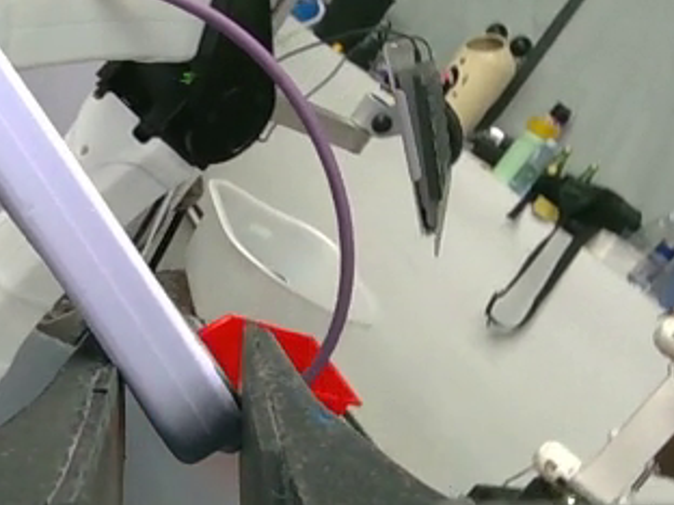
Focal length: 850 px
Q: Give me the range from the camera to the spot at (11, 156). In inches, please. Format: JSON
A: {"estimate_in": 4.4}
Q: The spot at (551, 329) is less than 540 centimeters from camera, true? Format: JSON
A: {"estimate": true}
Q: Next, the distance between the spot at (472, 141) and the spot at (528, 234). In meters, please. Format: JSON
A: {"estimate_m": 0.532}
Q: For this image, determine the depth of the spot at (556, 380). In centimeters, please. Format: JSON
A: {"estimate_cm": 240.4}
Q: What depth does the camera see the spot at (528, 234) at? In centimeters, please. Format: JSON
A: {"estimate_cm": 253.2}
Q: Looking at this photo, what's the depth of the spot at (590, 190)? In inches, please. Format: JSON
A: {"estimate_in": 98.8}
